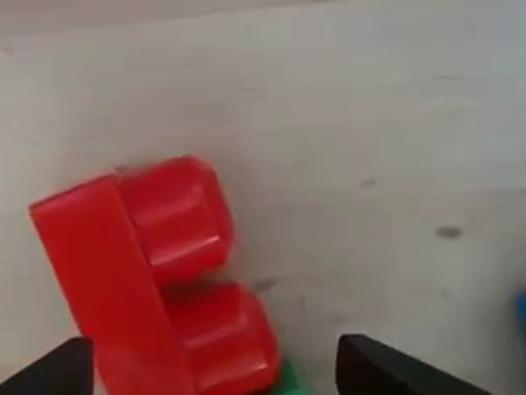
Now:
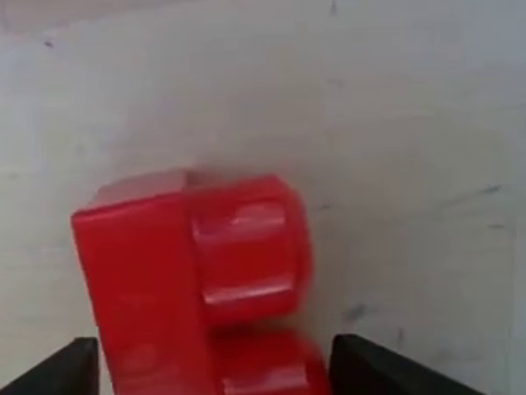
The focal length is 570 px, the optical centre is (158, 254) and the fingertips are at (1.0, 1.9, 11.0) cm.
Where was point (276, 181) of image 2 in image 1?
[197, 165]
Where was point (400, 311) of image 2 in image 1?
[303, 281]
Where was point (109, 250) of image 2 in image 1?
[65, 232]
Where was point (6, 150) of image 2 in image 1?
out of view
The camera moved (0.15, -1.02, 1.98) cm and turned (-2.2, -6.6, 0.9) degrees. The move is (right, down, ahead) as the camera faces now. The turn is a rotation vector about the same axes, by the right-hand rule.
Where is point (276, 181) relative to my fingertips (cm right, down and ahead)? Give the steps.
In image 1: (197, 165)
Lens distortion: small
With the camera's turn undone = (197, 165) rotated by (2.2, 6.6, -0.9) degrees = (263, 140)
Parallax in y = 140 - 181 = -41 px
Pixels from centre = 140 - 254 = -114 px
Depth = (focal length × move down - pixels from centre × move ahead) / parallax = (570 × (-1.02) - (-114) × 1.98) / (-41) = (-581.4 - (-225.72)) / (-41) = -355.68 / (-41) = 8.7 cm
Right of the camera = (x - centre x) × depth / focal length = (276 - 158) × 8.7 / 570 = 1.8 cm
Down from the camera = (y - centre y) × depth / focal length = (181 - 254) × 8.7 / 570 = -1.1 cm
Offset = (right, down, depth) - fingertips = (1.8, -1.1, 8.7) - (1.0, 1.9, 11.0) = (0.8, -3.0, -2.3) cm
If I closed now, would that point be between the fingertips? no
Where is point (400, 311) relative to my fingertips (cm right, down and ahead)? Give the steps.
In image 1: (303, 281)
Lens distortion: small
With the camera's turn undone = (303, 281) rotated by (2.2, 6.6, -0.9) degrees = (375, 257)
Parallax in y = 257 - 311 = -54 px
Pixels from centre = 257 - 254 = 3 px
Depth = (focal length × move down - pixels from centre × move ahead) / parallax = (570 × (-1.02) - 3 × 1.98) / (-54) = (-581.4 - 5.94) / (-54) = -587.34 / (-54) = 10.9 cm
Right of the camera = (x - centre x) × depth / focal length = (400 - 158) × 10.9 / 570 = 4.6 cm
Down from the camera = (y - centre y) × depth / focal length = (311 - 254) × 10.9 / 570 = 1.1 cm
Offset = (right, down, depth) - fingertips = (4.6, 1.1, 10.9) - (1.0, 1.9, 11.0) = (3.6, -0.8, -0.1) cm
If I closed now, would that point be between the fingertips? maybe
